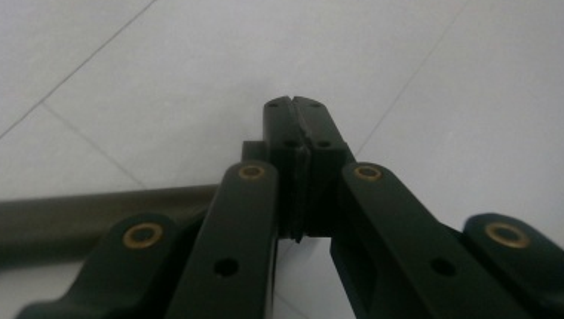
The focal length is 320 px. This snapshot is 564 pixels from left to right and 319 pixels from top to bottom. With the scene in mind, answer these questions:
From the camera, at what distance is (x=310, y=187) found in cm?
8.7

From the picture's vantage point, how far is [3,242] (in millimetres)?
77

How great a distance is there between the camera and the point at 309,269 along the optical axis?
0.380 ft

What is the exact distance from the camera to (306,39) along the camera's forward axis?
12.4 cm

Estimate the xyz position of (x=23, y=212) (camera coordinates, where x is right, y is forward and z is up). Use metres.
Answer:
(-0.068, 0.081, -0.014)

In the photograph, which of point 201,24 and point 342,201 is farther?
point 201,24

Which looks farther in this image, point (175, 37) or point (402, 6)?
point (402, 6)

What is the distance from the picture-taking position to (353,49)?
0.426 ft

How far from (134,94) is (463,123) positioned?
134mm

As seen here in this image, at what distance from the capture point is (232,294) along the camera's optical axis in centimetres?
4.9

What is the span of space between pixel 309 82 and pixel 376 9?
46 mm

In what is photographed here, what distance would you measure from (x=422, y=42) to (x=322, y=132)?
8.3cm

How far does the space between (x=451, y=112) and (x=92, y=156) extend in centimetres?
14.1

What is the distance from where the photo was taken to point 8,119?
0.304ft

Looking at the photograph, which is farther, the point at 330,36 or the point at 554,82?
the point at 554,82

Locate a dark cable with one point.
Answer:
(82, 218)

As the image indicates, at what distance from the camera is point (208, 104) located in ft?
0.364

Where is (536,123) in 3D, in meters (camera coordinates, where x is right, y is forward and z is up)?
(0.120, 0.155, 0.017)
